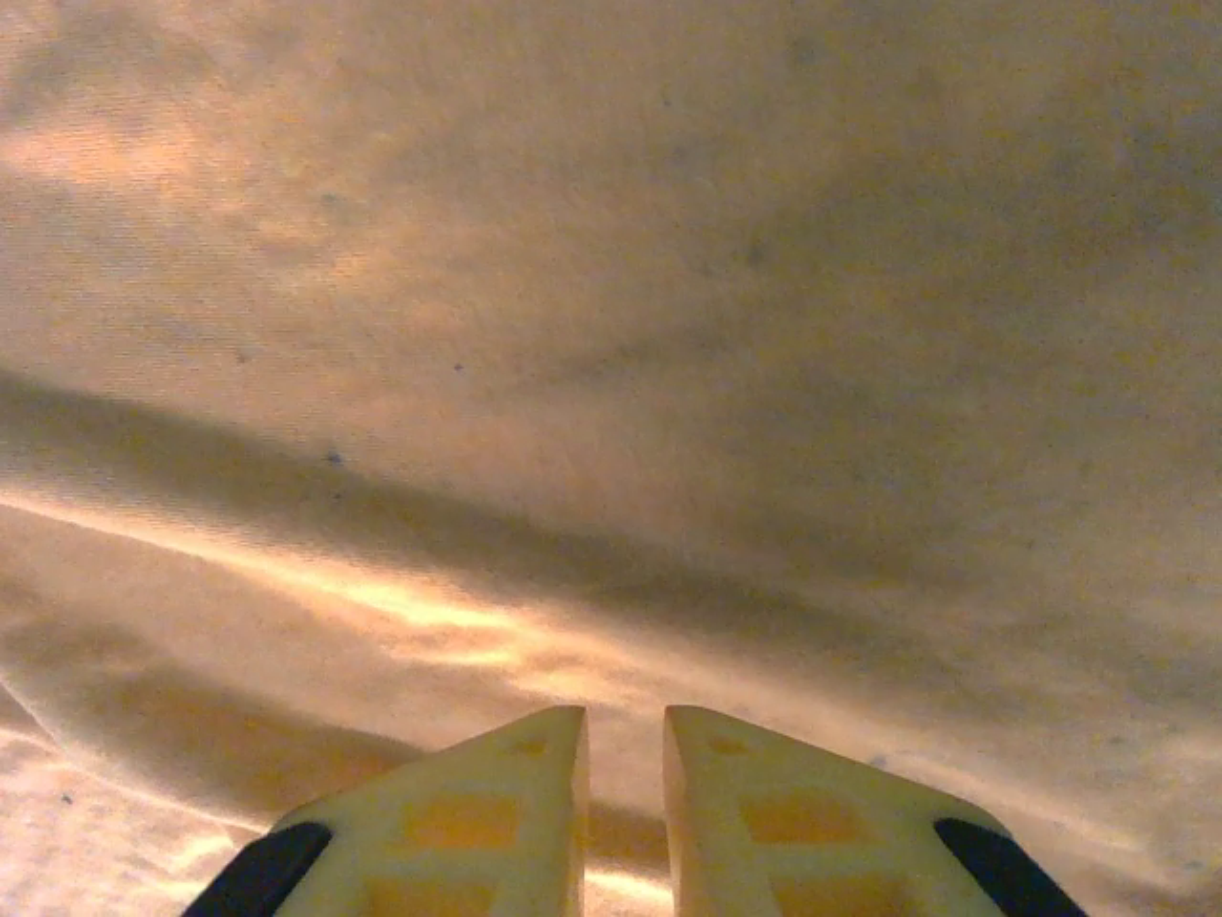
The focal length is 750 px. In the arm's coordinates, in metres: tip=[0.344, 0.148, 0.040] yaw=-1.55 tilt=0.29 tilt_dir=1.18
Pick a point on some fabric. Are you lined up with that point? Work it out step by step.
Fabric: pixel (482, 363)
Where the gripper would land: (670, 629)
Gap right in the image: about -0.028 m
Gap up in the image: about 0.042 m
Image right, in the arm's axes = (cos(yaw), sin(yaw)) = (cos(-1.55), sin(-1.55)) = (0.021, -1.000)
Image up, in the arm's axes = (-sin(yaw), cos(yaw)) = (1.000, 0.021)
Move = gap right * image right + gap up * image up = -0.028 * (0.021, -1.000) + 0.042 * (1.000, 0.021) = (0.041, 0.029) m
Target = tip + move = (0.344, 0.148) + (0.041, 0.029) = (0.385, 0.177) m
Length of the move = sqrt(0.041^2 + 0.029^2) = 0.050 m
Lined up (within 0.02 m)? 0.050 >= 0.02, so no
